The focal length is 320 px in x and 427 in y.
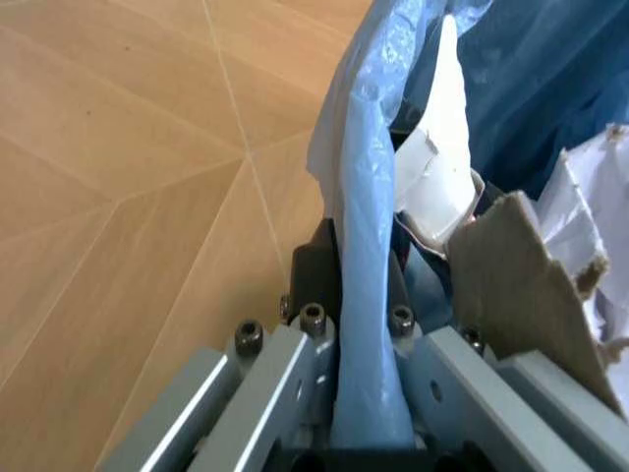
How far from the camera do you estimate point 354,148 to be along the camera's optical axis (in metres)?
0.102

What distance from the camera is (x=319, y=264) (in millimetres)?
116

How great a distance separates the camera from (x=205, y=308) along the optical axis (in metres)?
0.423

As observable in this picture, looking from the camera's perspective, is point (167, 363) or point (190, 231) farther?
point (190, 231)

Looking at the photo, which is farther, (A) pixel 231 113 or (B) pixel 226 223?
(A) pixel 231 113

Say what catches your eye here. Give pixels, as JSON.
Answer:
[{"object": "brown scrap", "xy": [511, 285]}]

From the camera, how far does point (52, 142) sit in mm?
500

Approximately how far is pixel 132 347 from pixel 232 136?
0.928ft

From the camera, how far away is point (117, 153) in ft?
1.639

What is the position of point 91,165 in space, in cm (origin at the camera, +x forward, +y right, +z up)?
(48.8, -34.0, 8.3)

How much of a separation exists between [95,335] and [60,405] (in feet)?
0.214

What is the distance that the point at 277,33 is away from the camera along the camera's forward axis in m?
0.631

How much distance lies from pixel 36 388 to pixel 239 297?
245 millimetres

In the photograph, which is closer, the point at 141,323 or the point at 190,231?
the point at 141,323

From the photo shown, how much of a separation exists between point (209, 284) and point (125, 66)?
36.5 centimetres

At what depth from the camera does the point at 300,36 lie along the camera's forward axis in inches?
24.93

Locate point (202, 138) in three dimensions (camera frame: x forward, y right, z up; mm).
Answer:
(522, -179, 122)

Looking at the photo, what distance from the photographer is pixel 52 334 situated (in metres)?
0.393
